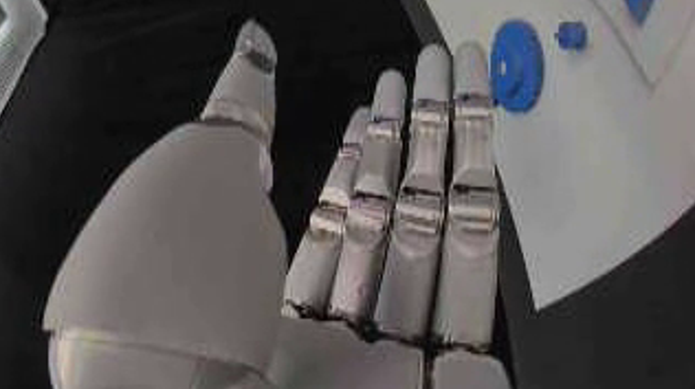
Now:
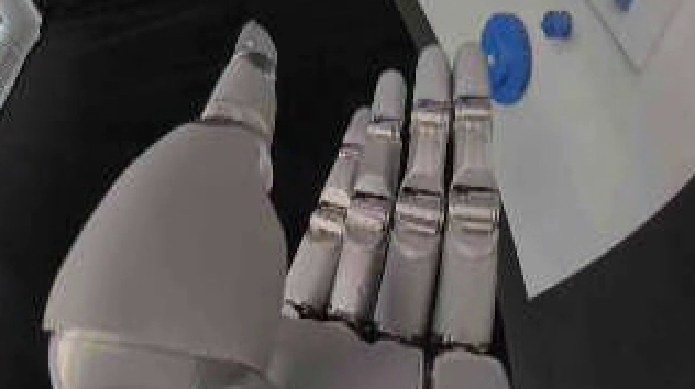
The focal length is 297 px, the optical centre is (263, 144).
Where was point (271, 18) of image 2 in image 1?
[273, 18]
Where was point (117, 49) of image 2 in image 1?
[121, 48]
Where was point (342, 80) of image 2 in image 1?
[347, 82]
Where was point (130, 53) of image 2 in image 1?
[134, 52]
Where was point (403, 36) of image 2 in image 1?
[408, 38]
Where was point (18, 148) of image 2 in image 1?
[21, 145]
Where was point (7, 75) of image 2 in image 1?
[11, 72]
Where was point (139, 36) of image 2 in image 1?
[143, 35]
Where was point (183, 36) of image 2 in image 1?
[188, 35]
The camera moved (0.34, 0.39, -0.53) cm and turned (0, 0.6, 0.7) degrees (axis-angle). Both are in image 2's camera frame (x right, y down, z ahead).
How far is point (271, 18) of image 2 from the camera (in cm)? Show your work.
Same point in image 1: (273, 18)
Lens distortion: too large to triangulate
Depth ≈ 97.9 cm
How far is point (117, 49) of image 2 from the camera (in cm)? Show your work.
Same point in image 1: (121, 48)
Lens distortion: too large to triangulate
Depth ≈ 110.0 cm
